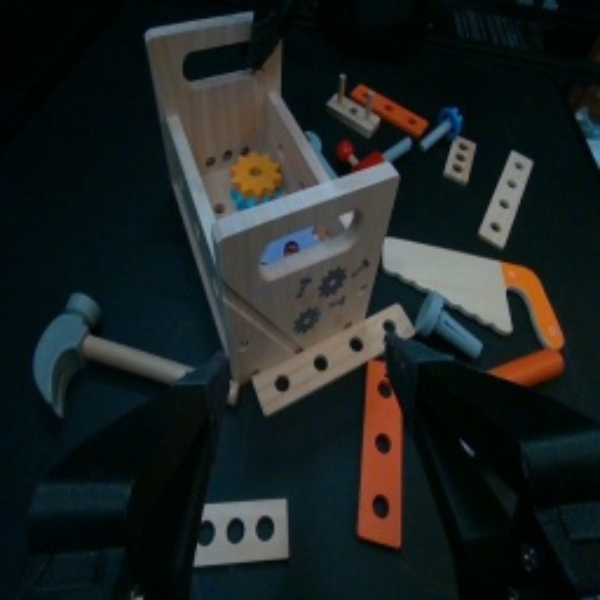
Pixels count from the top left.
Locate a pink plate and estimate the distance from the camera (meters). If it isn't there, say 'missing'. missing
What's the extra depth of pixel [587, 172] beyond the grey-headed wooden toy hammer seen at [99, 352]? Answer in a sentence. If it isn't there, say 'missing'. I'd say 0.179 metres.
